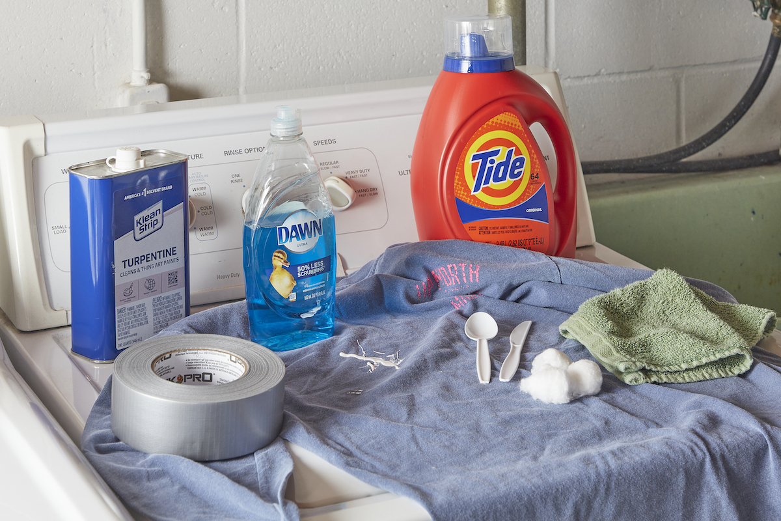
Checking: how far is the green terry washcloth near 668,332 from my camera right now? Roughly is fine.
Roughly 112 cm.
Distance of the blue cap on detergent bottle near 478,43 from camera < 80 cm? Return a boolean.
False
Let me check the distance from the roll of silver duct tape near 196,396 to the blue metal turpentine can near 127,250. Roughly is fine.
Roughly 25 cm.
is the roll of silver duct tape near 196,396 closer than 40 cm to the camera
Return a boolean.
False
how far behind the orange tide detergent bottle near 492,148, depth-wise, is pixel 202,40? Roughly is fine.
Roughly 24 cm.
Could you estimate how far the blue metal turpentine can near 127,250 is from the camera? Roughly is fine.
Roughly 114 cm.
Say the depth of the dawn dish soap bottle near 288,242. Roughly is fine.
Roughly 114 cm.
